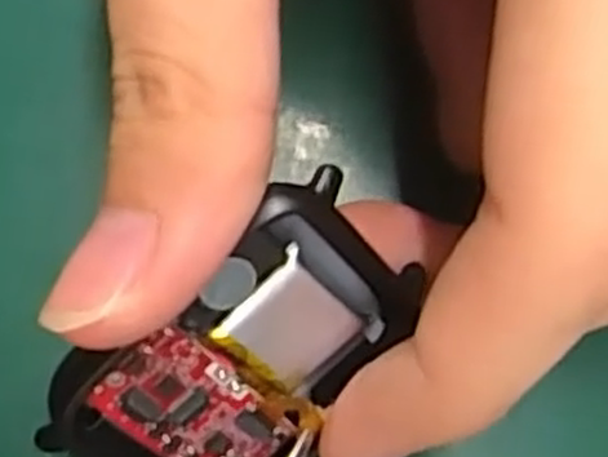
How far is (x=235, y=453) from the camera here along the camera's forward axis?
0.13 meters

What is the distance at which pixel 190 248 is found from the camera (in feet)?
0.33

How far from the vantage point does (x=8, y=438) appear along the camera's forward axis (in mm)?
134

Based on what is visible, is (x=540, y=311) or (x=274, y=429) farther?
(x=274, y=429)

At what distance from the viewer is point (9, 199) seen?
0.470 ft

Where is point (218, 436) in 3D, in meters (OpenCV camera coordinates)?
(-0.011, 0.028, 0.124)

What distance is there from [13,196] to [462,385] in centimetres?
7.6

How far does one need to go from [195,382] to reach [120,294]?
2.3 cm

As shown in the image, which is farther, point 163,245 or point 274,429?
point 274,429

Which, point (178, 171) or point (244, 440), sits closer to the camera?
point (178, 171)

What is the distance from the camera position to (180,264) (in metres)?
0.10

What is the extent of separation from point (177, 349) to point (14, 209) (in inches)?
1.69

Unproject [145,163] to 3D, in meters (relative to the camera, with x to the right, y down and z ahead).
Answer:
(-0.018, -0.007, 0.104)

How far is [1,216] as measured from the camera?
14.2cm

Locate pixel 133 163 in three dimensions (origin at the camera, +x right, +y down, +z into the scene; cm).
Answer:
(-1.9, -0.7, 10.5)

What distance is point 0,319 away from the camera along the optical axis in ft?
0.45

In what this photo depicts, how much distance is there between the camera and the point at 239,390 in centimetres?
12.3

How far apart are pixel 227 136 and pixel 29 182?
0.173ft

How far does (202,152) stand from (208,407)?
3.7 cm

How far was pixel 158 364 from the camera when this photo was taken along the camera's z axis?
0.380 feet
